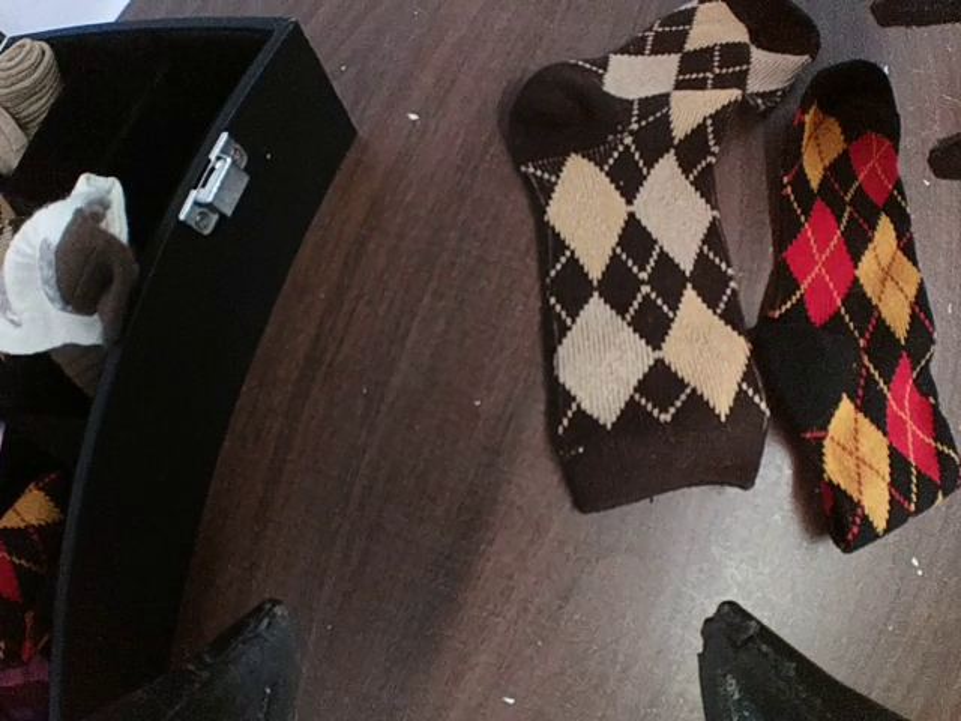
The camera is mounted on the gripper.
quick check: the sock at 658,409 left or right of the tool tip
Right.
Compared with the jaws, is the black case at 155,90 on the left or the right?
I'm going with left.
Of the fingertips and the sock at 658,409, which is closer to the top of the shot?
The sock at 658,409 is closer to the top edge than the fingertips.
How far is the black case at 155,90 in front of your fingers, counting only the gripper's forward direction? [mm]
Approximately 133 mm.
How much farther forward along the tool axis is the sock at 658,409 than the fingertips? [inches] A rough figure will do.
About 3 in, forward only.
